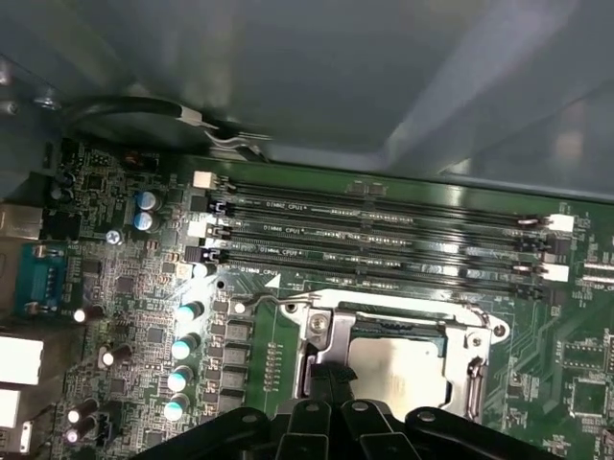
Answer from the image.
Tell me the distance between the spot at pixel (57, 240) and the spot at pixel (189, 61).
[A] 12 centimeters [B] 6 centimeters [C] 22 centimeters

A

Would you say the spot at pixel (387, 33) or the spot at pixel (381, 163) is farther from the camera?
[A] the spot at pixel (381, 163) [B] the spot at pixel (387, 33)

A

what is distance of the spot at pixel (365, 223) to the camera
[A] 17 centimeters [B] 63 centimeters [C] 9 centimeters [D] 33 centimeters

A

